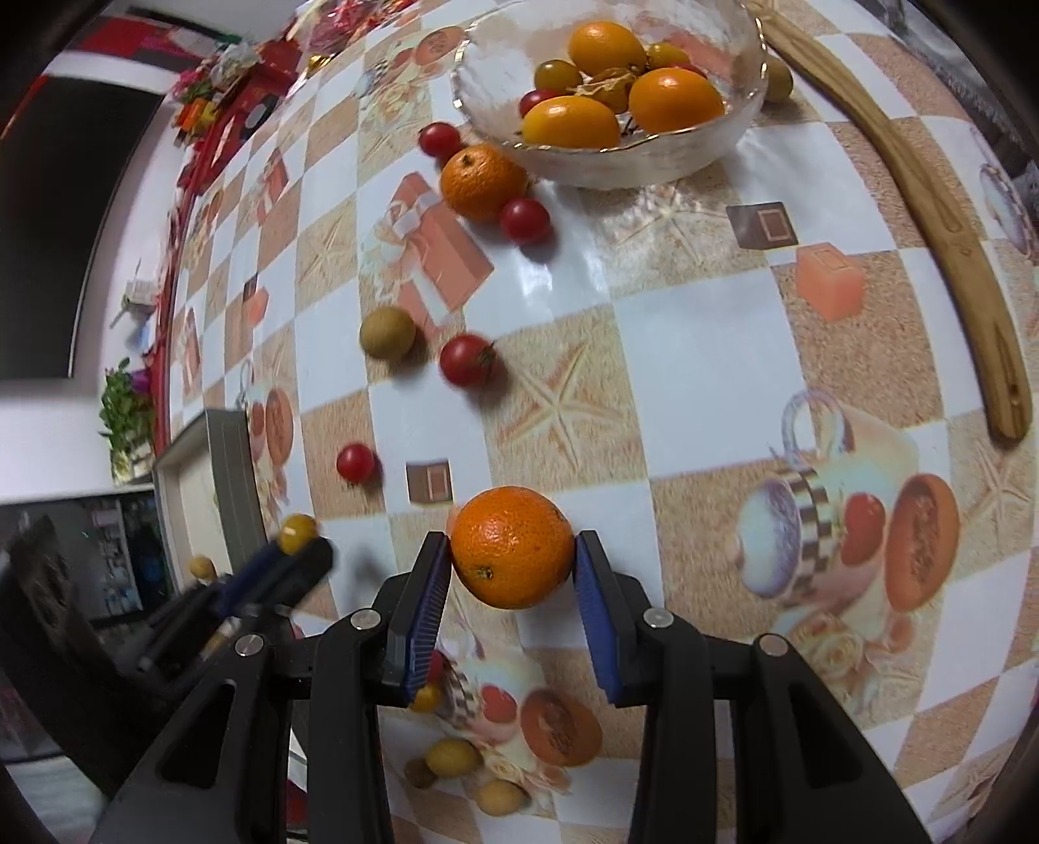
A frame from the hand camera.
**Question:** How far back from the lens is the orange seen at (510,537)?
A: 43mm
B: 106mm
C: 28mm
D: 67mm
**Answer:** B: 106mm

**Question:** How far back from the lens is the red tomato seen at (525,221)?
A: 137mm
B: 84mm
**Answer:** A: 137mm

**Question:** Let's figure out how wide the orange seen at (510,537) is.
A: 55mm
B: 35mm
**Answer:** B: 35mm

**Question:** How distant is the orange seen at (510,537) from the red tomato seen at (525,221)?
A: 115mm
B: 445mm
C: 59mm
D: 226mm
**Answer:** A: 115mm

